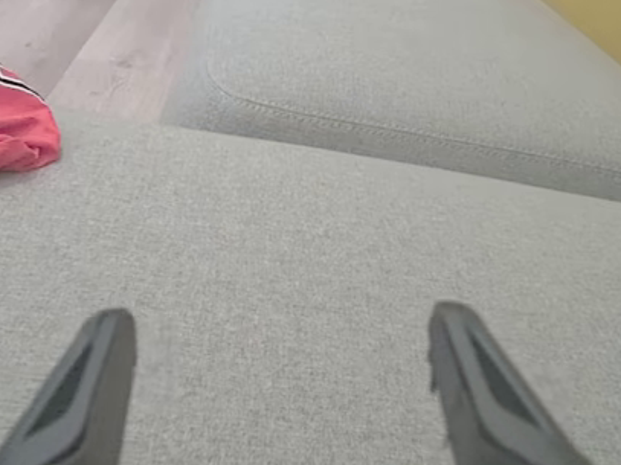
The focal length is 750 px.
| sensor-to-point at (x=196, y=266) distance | 0.33 m. |
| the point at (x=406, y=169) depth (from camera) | 0.51 m. |
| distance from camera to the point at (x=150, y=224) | 0.36 m. |
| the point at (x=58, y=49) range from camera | 1.61 m. |
